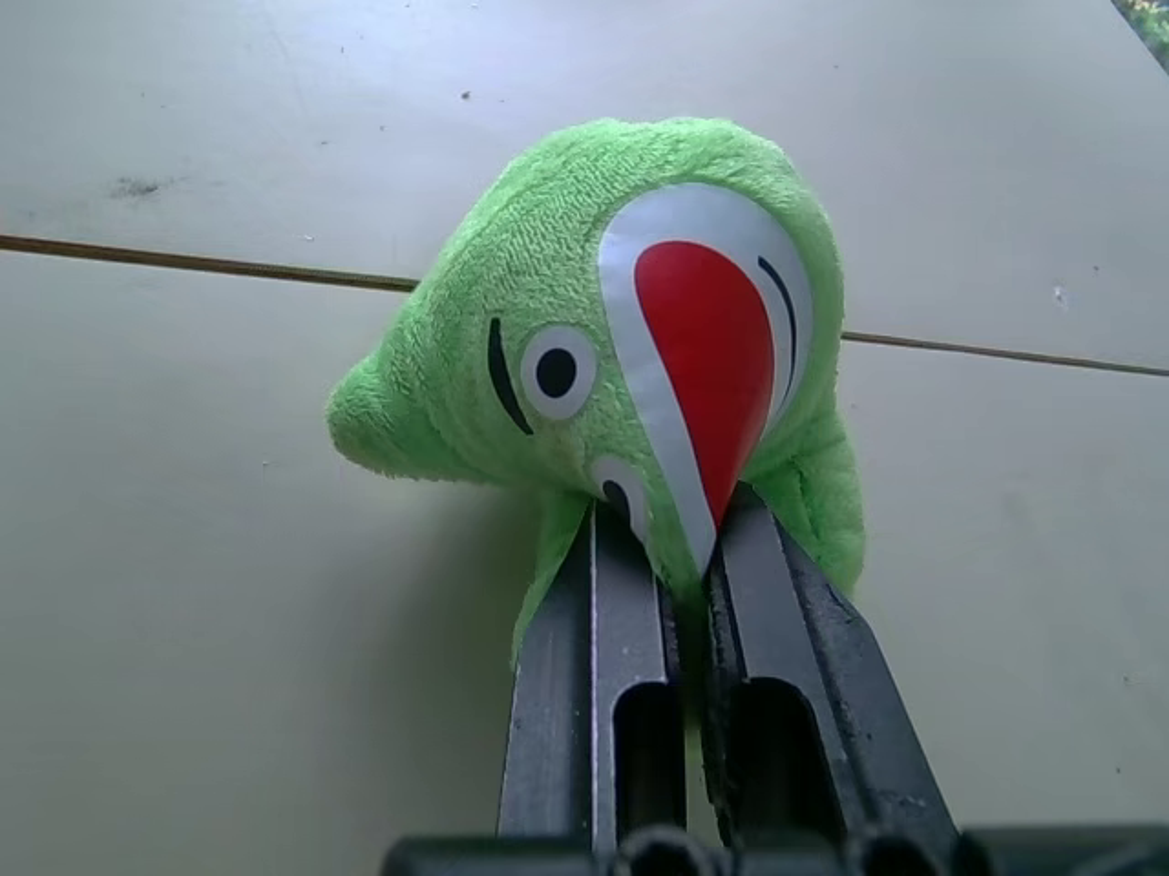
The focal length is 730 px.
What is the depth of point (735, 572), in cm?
7.2
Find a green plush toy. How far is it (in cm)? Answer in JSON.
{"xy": [618, 338], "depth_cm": 7.8}
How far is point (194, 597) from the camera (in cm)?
10.4
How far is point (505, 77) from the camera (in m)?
0.18
